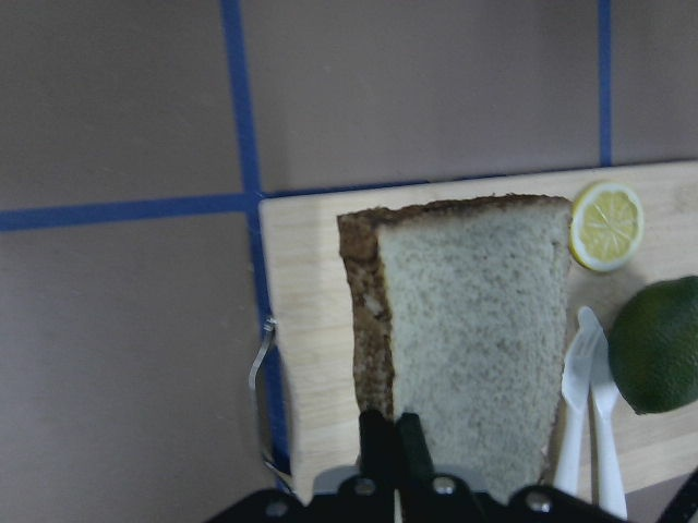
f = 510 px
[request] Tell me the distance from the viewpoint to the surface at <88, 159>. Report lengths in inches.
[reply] It's 10.3 in away.
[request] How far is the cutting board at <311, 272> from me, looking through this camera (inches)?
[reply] 11.8 in from the camera.
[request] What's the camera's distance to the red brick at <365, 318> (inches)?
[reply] No red brick in view, so I can't say.
